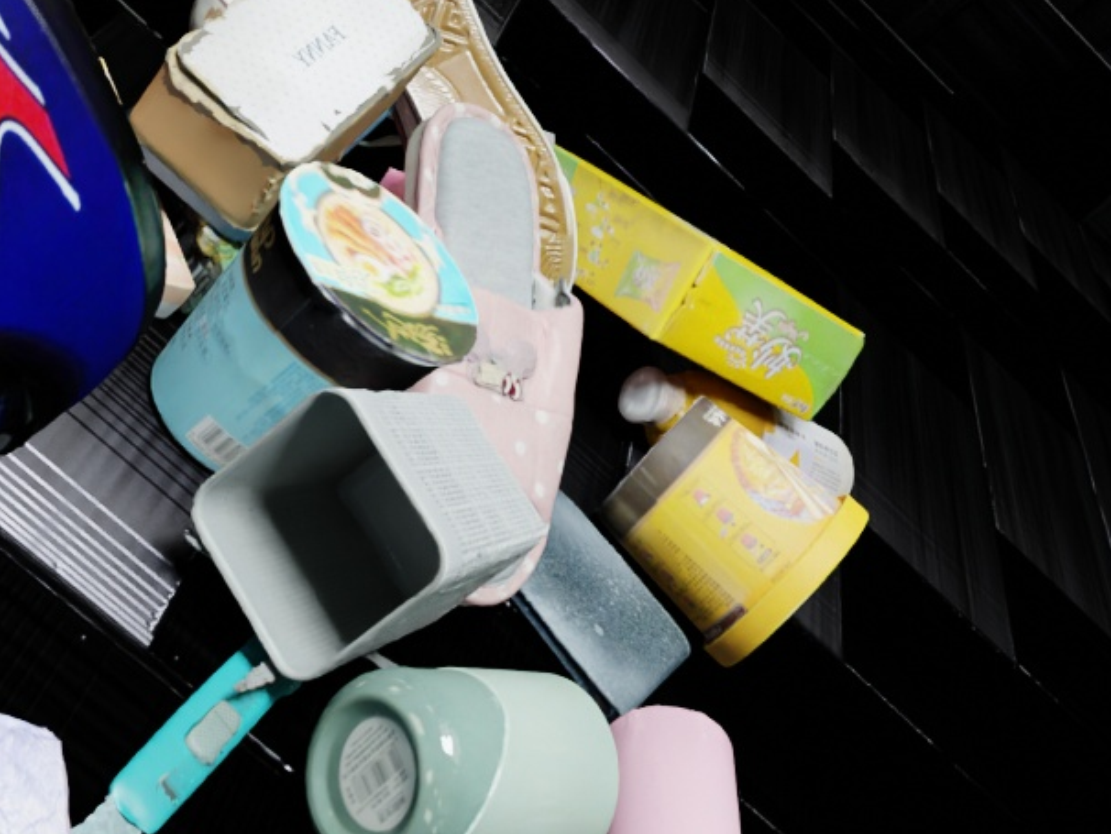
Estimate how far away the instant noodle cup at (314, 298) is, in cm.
74.7
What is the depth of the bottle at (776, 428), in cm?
108.9
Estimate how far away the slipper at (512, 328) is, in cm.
83.2
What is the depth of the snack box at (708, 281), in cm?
108.7
